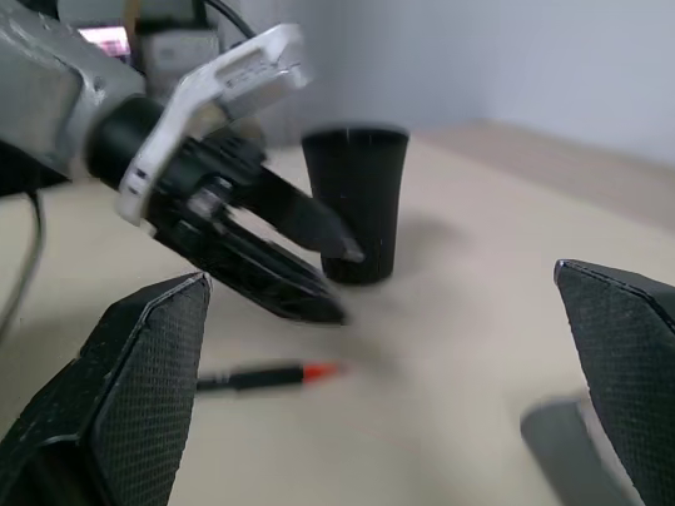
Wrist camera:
What's the z-distance of the spot at pixel <75, 125> from the camera? [millimetres] A rough figure will do.
I'd estimate 240 mm.
In terms of depth, which comes first from the camera: the spot at pixel <107, 93> or the spot at pixel <651, 390>?
Closer: the spot at pixel <651, 390>
depth from camera for the spot at pixel <203, 231>
[millimetres] A rough figure will do.
225 mm, roughly.
From where this photo was taken, how far away is the spot at pixel <242, 388>? [millimetres] A rough figure will do.
297 mm from the camera.
I'd like the distance from the camera to the spot at pixel <187, 390>. [millimetres] A rough figure will do.
It's 85 mm away.
Could you tell me how far apart the spot at pixel <158, 154> and the spot at pixel <187, 390> really are? [millimetres] A rough figure will do.
Estimated: 167 mm.
Please report the distance between the lens and the spot at pixel <158, 154>. [millimetres] A rough figure will do.
226 mm from the camera.
